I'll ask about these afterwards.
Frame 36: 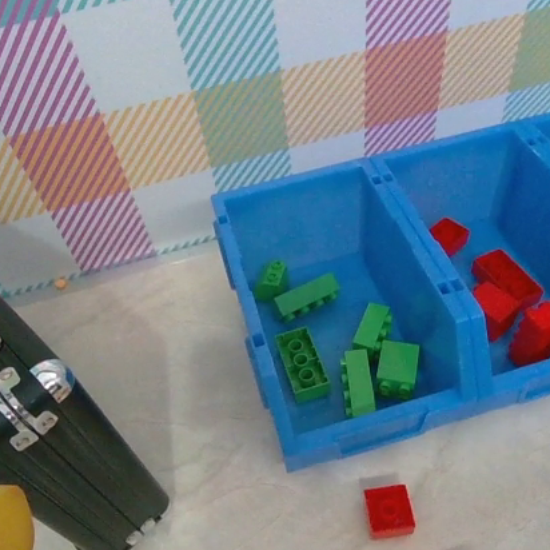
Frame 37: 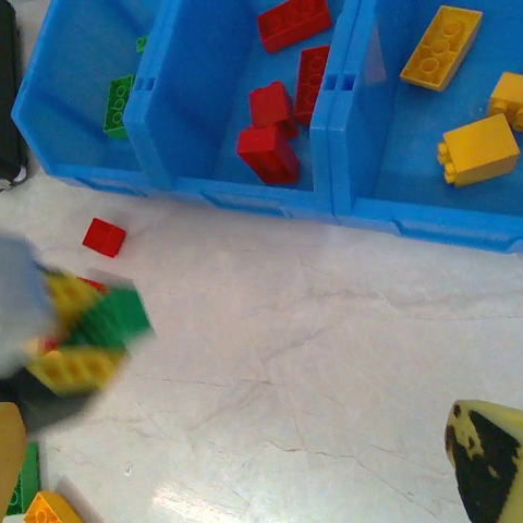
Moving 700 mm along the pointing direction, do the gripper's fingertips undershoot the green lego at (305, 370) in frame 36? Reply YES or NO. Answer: NO
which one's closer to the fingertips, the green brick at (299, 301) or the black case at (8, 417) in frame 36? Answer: The black case
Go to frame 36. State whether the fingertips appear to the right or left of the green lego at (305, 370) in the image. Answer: Left
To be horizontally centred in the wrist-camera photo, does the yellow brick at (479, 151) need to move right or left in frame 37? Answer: Left
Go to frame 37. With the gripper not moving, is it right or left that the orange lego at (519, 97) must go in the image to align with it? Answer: Left
